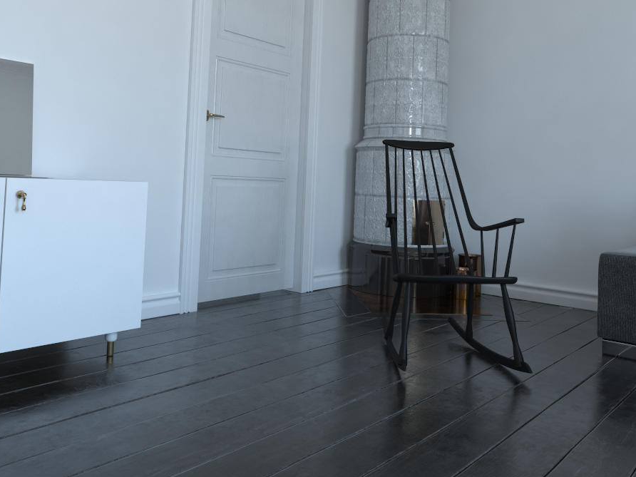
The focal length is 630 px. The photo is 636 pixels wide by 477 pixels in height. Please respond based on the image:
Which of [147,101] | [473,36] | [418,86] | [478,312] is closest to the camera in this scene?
[147,101]

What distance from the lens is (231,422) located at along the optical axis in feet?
6.73

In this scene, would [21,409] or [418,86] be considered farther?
[418,86]

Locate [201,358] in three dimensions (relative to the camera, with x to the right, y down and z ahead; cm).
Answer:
(-49, 50, 271)

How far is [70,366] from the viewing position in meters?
2.52

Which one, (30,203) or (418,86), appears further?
(418,86)

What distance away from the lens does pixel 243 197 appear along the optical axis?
3944 mm

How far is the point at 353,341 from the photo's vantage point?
3136mm

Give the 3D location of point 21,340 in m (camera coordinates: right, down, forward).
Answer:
(-1.06, 0.36, 2.29)

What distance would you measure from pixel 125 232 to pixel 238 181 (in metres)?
1.40

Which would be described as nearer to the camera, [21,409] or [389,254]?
[21,409]

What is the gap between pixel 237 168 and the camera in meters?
3.87

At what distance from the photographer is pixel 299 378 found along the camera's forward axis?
8.26 feet

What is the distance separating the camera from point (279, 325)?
11.1ft

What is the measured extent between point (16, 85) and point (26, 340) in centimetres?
113

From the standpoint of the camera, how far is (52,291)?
2.36 meters

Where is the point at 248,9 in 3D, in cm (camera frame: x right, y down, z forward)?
(-44, -144, 381)

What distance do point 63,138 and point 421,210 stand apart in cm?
241

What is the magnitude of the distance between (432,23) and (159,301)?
104 inches

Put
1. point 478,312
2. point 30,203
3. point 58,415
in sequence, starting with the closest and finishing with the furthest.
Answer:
point 58,415, point 30,203, point 478,312

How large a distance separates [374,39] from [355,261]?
1610mm

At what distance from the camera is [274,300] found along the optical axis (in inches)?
159

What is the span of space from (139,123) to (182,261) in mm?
802
